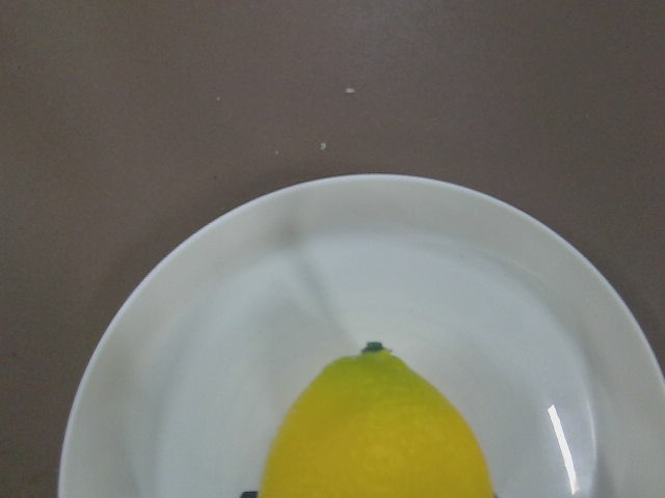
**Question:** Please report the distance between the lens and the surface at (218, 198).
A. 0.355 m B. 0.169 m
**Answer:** B

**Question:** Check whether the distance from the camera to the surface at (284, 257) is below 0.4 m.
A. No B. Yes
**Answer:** B

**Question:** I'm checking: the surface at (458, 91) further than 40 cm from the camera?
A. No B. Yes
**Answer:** A

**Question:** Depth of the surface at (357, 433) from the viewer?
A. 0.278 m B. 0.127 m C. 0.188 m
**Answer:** B

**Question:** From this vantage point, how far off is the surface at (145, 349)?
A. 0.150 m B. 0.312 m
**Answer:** A

